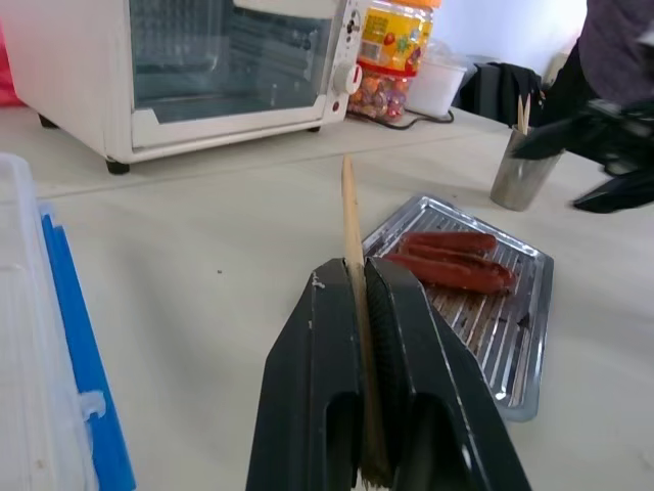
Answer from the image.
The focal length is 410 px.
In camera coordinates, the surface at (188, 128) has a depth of 35.3 cm.
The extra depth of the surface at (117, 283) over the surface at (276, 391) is 16.9 cm.
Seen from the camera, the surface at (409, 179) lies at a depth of 46.7 cm.
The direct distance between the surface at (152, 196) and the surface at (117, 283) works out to 11.0 cm.
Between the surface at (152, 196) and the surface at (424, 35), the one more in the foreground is the surface at (152, 196).
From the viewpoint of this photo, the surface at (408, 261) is 29.0 cm away.
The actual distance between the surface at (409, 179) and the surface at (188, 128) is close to 24.8 cm.
